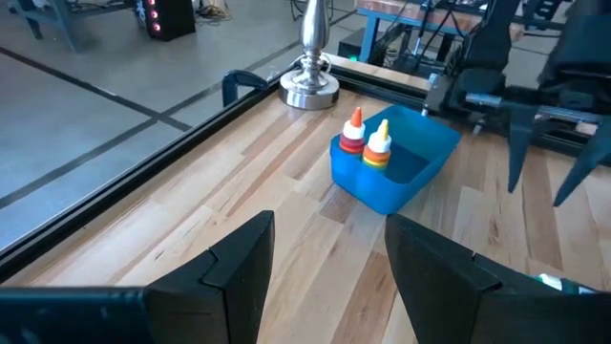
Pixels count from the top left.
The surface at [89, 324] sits 3.4 centimeters from the camera.
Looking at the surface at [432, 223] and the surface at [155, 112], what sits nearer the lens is the surface at [432, 223].
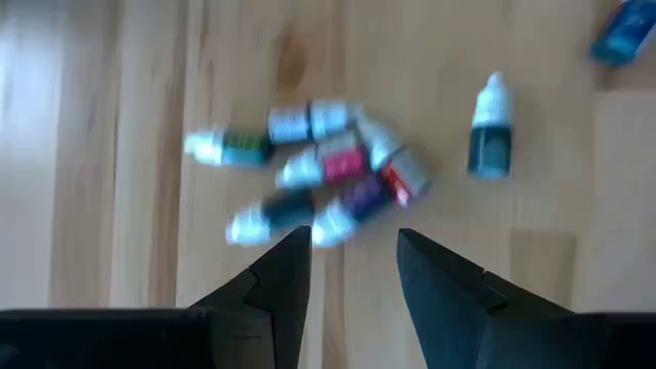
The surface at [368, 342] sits 17.9 centimeters from the camera.
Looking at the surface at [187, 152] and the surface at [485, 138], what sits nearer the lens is the surface at [485, 138].
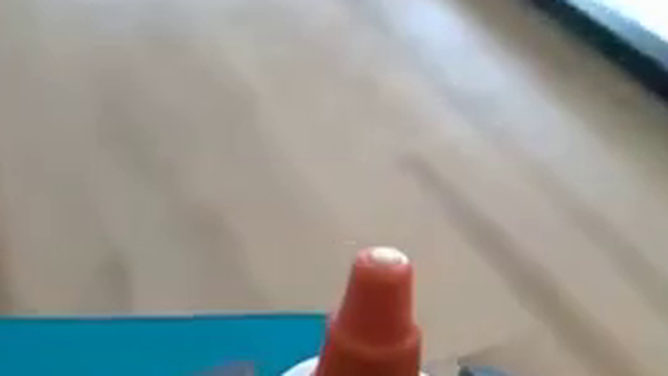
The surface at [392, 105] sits 42.7 centimeters from the camera.
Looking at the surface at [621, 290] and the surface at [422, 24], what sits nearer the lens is the surface at [621, 290].
